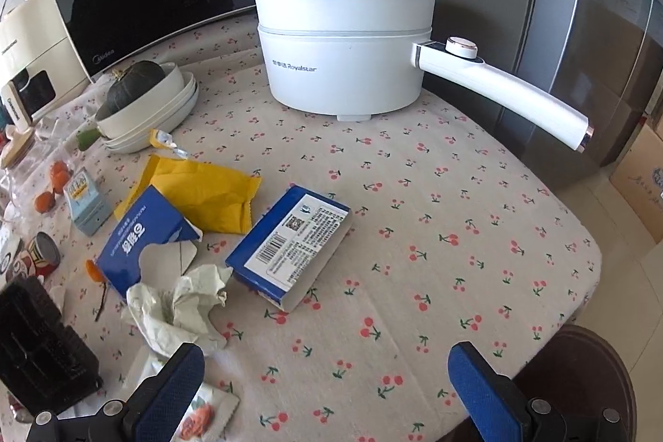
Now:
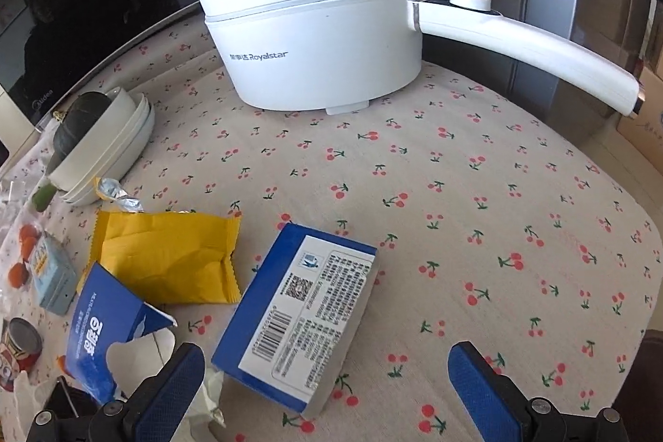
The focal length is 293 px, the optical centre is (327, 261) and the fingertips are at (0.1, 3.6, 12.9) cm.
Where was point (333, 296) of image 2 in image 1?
[316, 231]
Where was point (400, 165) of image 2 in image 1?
[381, 164]
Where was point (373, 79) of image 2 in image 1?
[377, 100]
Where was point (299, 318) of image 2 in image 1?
[291, 240]
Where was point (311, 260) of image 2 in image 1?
[306, 208]
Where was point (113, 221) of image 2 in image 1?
[162, 164]
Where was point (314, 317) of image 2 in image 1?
[301, 241]
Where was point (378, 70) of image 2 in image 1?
[381, 93]
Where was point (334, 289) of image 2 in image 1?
[317, 227]
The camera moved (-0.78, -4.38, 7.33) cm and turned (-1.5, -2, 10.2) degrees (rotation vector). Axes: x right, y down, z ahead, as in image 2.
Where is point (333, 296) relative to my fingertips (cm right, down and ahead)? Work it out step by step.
In image 1: (316, 231)
Lens distortion: small
Without the rotation = (316, 231) rotated by (1.5, 2, -10.2) degrees = (320, 225)
Parallax in y = 225 - 296 = -71 px
Pixels from centre = 225 - 261 = -36 px
Depth = (focal length * move down - pixels from centre * move ahead) / parallax = (293 * (-4.38) - (-36) * 7.33) / (-71) = (-1283.34 - (-263.88)) / (-71) = -1019.46 / (-71) = 14.4 cm
Right of the camera = (x - centre x) * depth / focal length = (333 - 327) * 14.4 / 293 = 0.3 cm
Down from the camera = (y - centre y) * depth / focal length = (296 - 261) * 14.4 / 293 = 1.7 cm
Offset = (right, down, depth) - fingertips = (0.3, 1.7, 14.4) - (0.1, 3.6, 12.9) = (0.2, -1.9, 1.5) cm
Between the fingers? no
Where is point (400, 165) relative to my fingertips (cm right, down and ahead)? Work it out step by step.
In image 1: (381, 164)
Lens distortion: small
Without the rotation = (381, 164) rotated by (1.5, 2, -10.2) degrees = (373, 146)
Parallax in x = 373 - 400 = -27 px
Pixels from centre = 373 - 327 = 46 px
Depth = (focal length * move right - pixels from centre * move ahead) / parallax = (293 * (-0.78) - 46 * 7.33) / (-27) = (-228.54 - 337.18) / (-27) = -565.72 / (-27) = 21.0 cm
Right of the camera: about 5.5 cm
Down from the camera: about -7.3 cm
Offset = (right, down, depth) - fingertips = (5.5, -7.3, 21.0) - (0.1, 3.6, 12.9) = (5.4, -10.9, 8.1) cm
Between the fingers? no
